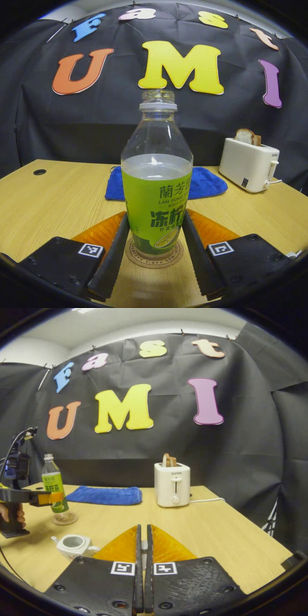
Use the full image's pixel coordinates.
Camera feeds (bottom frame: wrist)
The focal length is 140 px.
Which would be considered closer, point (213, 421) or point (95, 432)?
point (213, 421)

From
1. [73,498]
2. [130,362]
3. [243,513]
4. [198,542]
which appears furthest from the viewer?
[130,362]

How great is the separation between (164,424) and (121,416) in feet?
0.833

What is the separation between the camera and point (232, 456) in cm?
63.3

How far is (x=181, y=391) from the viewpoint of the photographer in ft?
2.124

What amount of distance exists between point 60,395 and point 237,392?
4.169 feet

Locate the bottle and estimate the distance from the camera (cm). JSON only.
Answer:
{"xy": [54, 489], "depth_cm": 28.8}

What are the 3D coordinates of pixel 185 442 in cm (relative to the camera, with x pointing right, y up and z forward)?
(15.9, 11.5, 67.9)

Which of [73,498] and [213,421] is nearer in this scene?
[73,498]

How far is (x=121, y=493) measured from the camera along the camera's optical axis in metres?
0.607

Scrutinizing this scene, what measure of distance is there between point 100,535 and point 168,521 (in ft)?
0.671

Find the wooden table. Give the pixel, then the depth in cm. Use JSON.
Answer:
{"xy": [222, 534], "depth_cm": 26.8}

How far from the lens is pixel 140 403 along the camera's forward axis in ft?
2.315

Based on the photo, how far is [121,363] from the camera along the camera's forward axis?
0.721 meters

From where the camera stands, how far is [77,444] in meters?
0.757

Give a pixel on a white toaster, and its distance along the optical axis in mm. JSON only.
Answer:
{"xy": [172, 491], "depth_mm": 479}

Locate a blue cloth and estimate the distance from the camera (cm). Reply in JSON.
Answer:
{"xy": [104, 495], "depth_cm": 57.0}

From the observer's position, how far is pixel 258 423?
1.802 feet

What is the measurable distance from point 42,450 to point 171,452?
949mm

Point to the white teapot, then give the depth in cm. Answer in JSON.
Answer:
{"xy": [73, 543], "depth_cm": 17.8}

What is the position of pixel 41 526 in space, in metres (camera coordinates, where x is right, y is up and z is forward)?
(-0.342, -0.222, 0.264)

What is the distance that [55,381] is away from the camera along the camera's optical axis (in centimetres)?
79.7

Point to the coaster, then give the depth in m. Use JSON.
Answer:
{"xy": [65, 519], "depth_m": 0.333}
